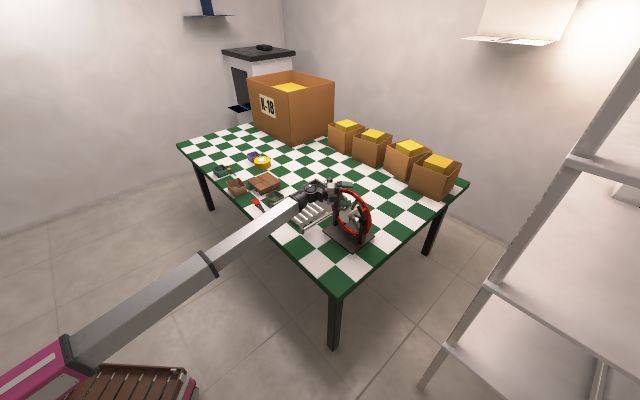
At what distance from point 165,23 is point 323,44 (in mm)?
1599

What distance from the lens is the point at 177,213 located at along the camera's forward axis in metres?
2.65

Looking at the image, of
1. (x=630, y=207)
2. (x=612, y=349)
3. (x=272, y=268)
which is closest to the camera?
(x=612, y=349)

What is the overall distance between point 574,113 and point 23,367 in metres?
2.76

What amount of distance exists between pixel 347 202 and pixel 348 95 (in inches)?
83.51

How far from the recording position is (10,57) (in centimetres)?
196.3

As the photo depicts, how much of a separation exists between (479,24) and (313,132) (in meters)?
1.40

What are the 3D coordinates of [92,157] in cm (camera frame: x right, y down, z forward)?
(-228.9, -42.8, 257.5)

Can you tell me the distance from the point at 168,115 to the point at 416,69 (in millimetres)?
2621

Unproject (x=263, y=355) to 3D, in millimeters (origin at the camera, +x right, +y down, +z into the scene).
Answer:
(-350, 963, 1584)

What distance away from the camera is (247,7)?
2.90m

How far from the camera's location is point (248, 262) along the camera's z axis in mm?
2149

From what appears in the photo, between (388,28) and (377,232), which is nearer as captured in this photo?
(377,232)

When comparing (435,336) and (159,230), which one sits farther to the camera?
(159,230)

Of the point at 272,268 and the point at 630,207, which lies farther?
the point at 272,268

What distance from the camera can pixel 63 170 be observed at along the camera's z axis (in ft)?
8.11

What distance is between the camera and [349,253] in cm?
126.0

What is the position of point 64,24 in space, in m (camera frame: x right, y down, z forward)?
(-2.064, -1.417, 2.067)

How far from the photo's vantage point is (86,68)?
2.26m

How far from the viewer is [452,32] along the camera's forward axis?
6.379ft

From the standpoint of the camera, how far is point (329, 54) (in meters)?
2.91

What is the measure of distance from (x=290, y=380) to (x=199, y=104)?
2.94 metres

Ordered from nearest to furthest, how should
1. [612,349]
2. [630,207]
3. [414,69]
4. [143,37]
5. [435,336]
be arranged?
[612,349] < [630,207] < [435,336] < [414,69] < [143,37]
